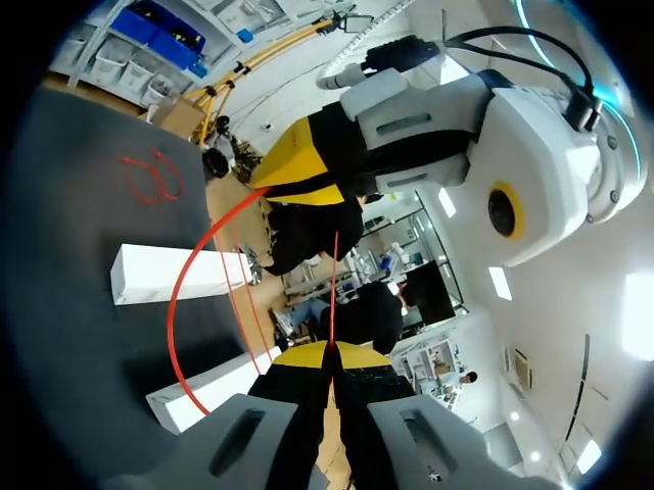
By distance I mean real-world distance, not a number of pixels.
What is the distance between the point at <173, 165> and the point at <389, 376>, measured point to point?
The distance of the point at <173, 165> from the point at <389, 376> is about 64.7 centimeters.
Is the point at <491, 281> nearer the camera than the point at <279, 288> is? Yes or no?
no
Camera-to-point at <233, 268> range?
From where the picture was taken, the point at <233, 268> is about 39.5 centimeters away.
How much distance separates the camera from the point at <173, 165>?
From the lens, the point at <173, 165> is about 43.6 centimeters away.
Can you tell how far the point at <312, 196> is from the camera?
The picture puts the point at <312, 196> at a depth of 12.2 centimeters.
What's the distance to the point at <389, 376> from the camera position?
The distance between the lens and the point at <389, 376> is 6.5 centimeters.
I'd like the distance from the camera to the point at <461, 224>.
The point at <461, 224> lies at roughly 380.5 centimeters from the camera.
